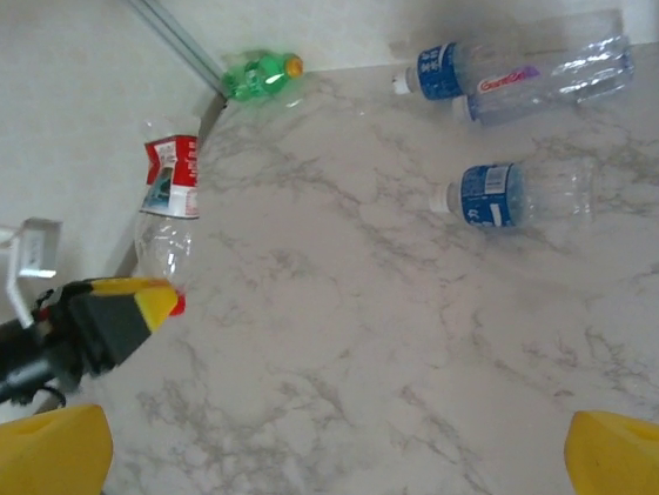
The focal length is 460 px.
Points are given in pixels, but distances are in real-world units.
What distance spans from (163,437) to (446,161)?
0.507 metres

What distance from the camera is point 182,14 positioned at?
0.803m

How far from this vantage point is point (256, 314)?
615 mm

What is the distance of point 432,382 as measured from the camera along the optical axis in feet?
1.490

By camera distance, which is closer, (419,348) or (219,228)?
(419,348)

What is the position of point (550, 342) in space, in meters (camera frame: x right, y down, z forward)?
(0.201, 0.087, 0.415)

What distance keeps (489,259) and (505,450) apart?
186 mm

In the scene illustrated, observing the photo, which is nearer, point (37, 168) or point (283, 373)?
point (283, 373)

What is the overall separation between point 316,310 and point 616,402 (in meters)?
0.322

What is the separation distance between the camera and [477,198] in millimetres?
453

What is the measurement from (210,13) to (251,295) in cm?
47.9

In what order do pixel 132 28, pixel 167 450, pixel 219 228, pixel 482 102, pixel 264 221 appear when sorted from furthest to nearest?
pixel 132 28 > pixel 219 228 > pixel 264 221 > pixel 167 450 > pixel 482 102

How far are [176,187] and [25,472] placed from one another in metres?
0.316

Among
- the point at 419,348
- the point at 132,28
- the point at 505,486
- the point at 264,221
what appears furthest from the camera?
the point at 132,28

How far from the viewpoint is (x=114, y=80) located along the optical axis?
79.8 centimetres

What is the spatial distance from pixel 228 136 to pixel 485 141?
1.570 feet

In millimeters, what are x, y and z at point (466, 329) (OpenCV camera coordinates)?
(138, 82, 460)

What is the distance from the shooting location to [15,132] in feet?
2.290

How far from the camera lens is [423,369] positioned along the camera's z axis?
465 millimetres

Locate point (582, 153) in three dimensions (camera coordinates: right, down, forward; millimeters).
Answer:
(265, -99, 480)

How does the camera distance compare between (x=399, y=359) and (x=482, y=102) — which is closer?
(x=399, y=359)

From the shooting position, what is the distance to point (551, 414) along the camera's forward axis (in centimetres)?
38.9

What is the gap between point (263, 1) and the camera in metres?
0.687
